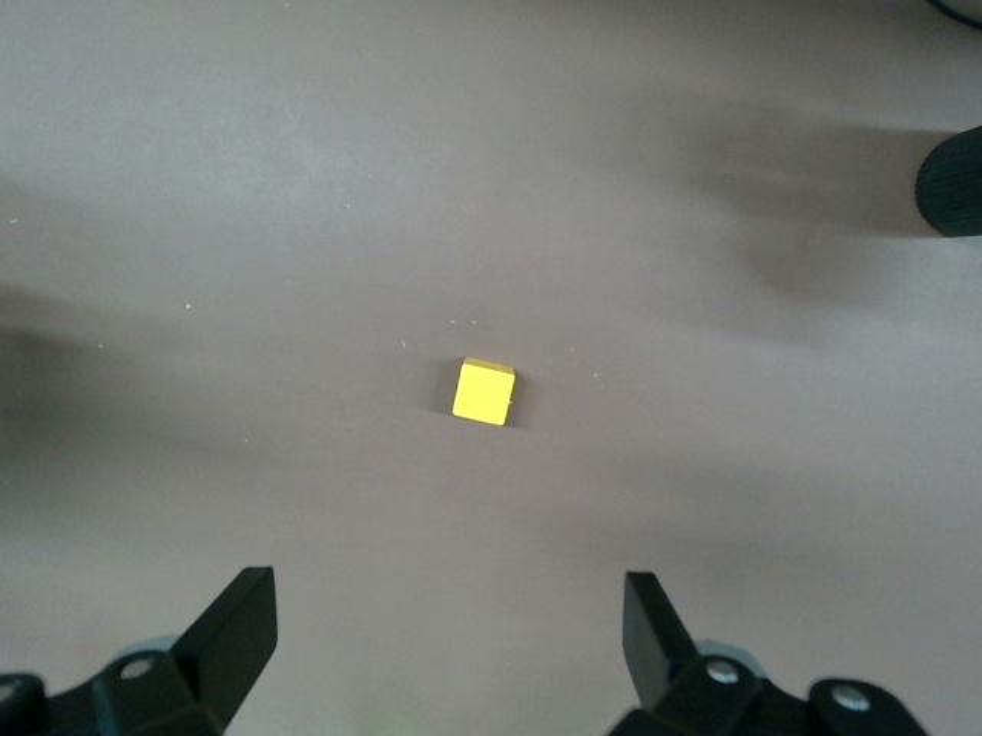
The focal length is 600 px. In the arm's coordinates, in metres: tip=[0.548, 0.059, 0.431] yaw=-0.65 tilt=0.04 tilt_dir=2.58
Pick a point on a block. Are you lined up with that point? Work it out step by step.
Block: pixel (484, 391)
Where the gripper would land: (495, 383)
Gap right in the image ~ -0.011 m
Gap up in the image ~ -0.008 m
Image right, in the arm's axes = (cos(yaw), sin(yaw)) = (cos(-0.65), sin(-0.65)) = (0.796, -0.605)
Image up, in the arm's axes = (-sin(yaw), cos(yaw)) = (0.605, 0.796)
Move = gap right * image right + gap up * image up = -0.011 * (0.796, -0.605) + (-0.008) * (0.605, 0.796) = (-0.014, 0.000) m
Goal = tip + move = (0.548, 0.059) + (-0.014, 0.000) = (0.534, 0.059) m
Length of the move = sqrt((-0.014)**2 + 0.000**2) = 0.014 m
Lined up (within 0.02 m)? 0.014 < 0.02, so yes
